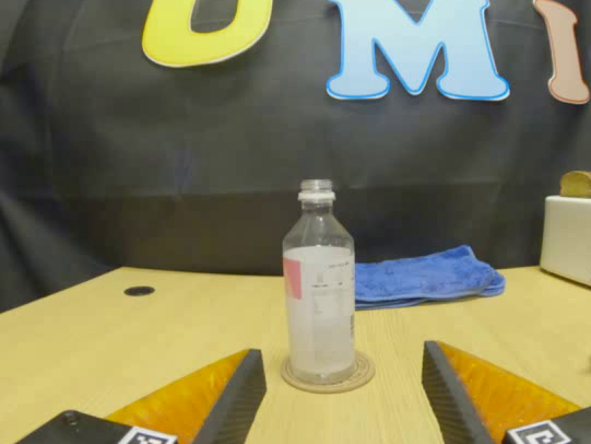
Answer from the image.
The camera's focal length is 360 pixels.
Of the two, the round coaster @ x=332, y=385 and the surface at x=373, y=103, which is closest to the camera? Looks like the round coaster @ x=332, y=385.
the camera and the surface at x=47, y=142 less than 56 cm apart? No.
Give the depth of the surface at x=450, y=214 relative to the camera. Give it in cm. About 64.7 cm from the camera.
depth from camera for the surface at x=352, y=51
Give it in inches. I'd estimate 24.5 in.
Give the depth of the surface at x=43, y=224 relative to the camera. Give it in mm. Around 768 mm.
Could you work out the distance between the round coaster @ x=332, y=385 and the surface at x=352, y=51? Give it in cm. Just about 65.8 cm.
